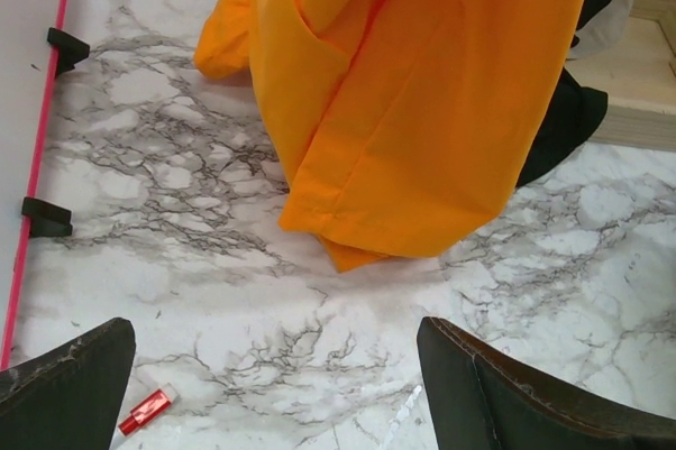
Where is the red marker left-right relative to the gripper fingers, and how far? Left 8.5 cm.
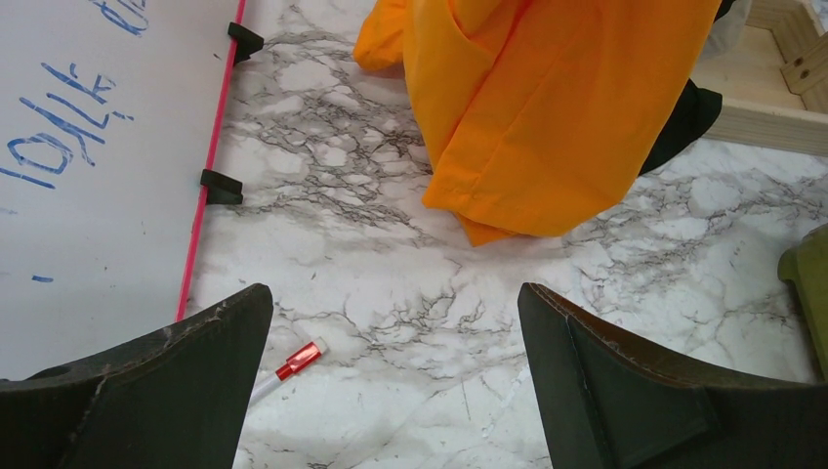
Where is the red marker left-right relative to the gripper fingers, and how far? Left 6.9 cm.
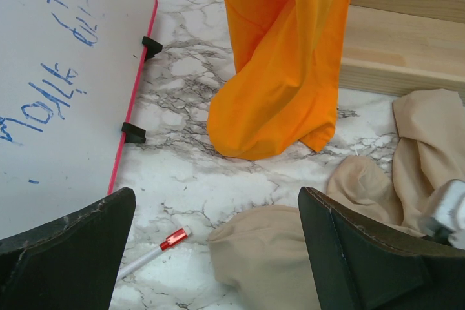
Where is the red-capped marker left-right relative to the gripper fingers, and how far? Left 5.2 cm.
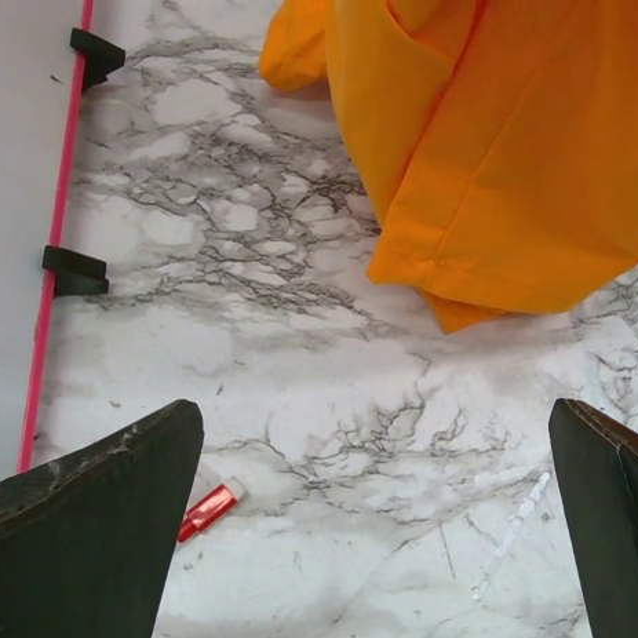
Where is the red marker left-right relative to the gripper fingers, and how far? Left 8.6 cm.
